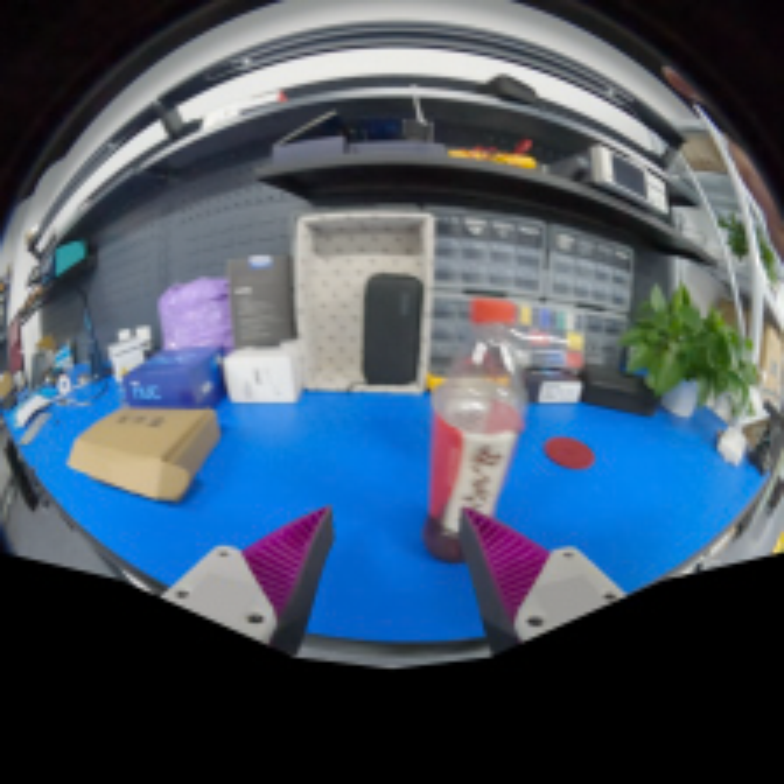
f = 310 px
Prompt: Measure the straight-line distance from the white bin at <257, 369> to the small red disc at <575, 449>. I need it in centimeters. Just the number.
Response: 57.5

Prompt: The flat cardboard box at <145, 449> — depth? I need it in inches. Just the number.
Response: 11.0

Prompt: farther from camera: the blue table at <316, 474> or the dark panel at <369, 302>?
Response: dark panel

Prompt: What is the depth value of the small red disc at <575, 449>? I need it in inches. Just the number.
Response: 16.4

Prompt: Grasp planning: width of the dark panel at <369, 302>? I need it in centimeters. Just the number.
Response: 9.8

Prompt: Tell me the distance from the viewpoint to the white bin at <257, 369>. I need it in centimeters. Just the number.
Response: 53.8

